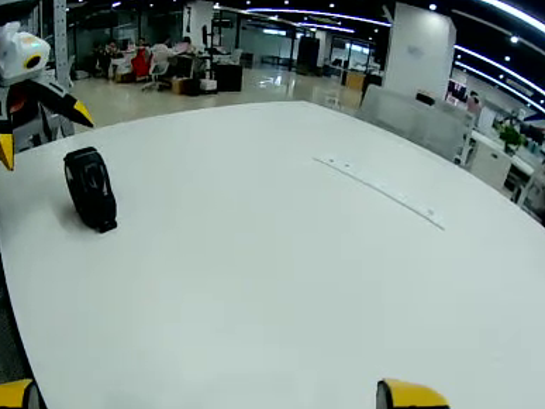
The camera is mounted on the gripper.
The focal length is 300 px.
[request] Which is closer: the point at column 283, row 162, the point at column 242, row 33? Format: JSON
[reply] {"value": "point at column 283, row 162"}
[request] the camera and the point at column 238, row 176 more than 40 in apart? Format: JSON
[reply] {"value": false}
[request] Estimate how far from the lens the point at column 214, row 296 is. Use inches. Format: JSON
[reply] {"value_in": 10.3}
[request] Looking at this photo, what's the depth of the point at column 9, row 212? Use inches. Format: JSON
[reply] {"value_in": 12.1}
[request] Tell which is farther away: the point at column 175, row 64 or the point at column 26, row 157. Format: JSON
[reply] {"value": "point at column 175, row 64"}
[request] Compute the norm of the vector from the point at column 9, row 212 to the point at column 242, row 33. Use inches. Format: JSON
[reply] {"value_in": 261.2}
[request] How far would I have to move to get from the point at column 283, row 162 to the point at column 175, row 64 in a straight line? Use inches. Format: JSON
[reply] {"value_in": 188.3}
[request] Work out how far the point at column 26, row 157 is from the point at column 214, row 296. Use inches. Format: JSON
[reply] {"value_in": 21.4}
